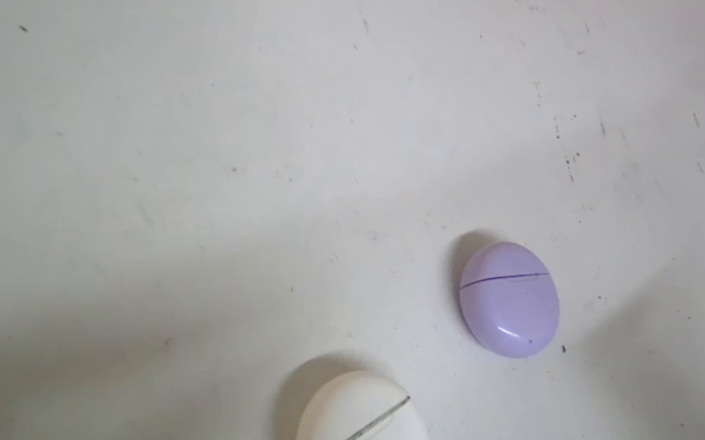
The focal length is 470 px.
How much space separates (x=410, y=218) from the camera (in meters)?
0.221

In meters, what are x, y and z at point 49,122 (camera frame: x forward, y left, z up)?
(0.169, 0.110, 0.033)

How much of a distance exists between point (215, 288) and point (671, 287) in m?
0.270

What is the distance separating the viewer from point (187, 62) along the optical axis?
0.202 m

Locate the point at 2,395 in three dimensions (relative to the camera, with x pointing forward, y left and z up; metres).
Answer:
(0.135, 0.104, -0.049)

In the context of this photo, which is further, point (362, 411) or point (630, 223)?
point (630, 223)

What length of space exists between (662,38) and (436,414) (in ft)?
1.214

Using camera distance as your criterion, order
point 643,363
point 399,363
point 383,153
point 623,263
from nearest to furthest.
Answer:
point 399,363
point 383,153
point 643,363
point 623,263

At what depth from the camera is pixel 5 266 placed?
0.147 meters

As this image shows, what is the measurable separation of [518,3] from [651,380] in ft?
0.773

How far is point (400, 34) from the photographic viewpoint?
0.265m

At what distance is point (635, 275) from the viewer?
0.275 meters

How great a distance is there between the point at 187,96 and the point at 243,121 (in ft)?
0.080

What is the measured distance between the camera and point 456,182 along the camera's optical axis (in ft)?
0.792

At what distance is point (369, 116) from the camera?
0.233 metres

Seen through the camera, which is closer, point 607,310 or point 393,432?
point 393,432

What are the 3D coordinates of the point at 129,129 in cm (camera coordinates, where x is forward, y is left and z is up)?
(18.1, 8.6, 3.2)

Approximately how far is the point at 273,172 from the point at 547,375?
0.156m

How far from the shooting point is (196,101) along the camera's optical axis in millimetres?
197

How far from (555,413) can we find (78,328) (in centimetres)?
20.2

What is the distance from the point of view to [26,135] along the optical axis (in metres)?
0.164

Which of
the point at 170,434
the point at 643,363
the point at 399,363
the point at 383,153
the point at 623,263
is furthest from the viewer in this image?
the point at 623,263

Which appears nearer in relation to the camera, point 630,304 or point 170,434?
point 170,434
